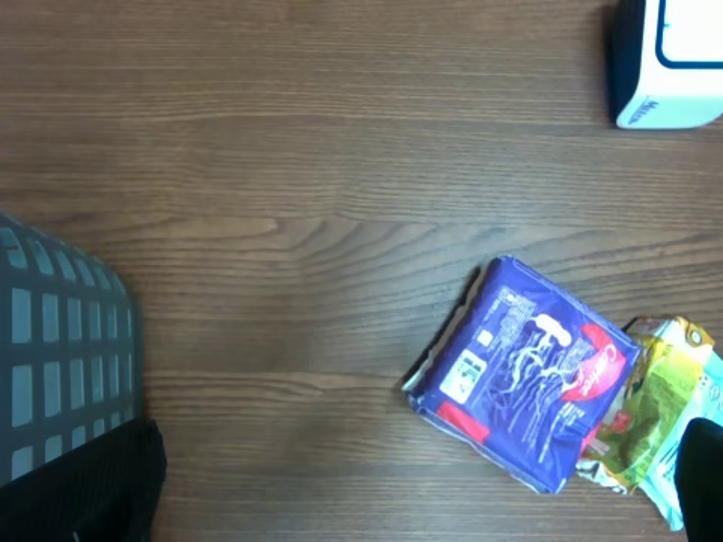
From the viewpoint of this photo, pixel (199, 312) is 16.0 inches away.
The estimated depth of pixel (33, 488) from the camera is 2.8 inches.
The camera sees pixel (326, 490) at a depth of 15.1 inches.
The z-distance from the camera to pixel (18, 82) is 17.1 inches.
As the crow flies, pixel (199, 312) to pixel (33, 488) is 13.6 inches.
